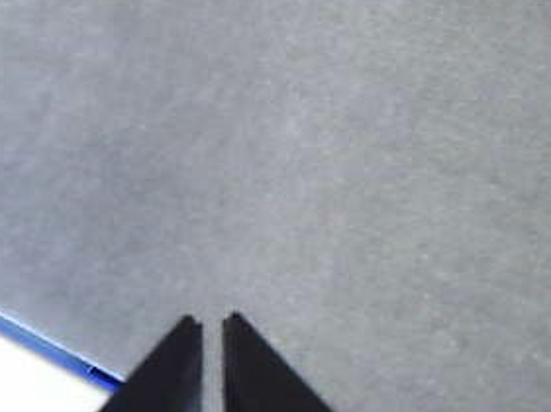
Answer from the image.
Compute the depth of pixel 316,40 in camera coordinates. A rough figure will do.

Around 339 mm.

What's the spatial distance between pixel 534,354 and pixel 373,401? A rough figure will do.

Roughly 53 mm.

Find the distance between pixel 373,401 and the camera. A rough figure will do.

303 mm.

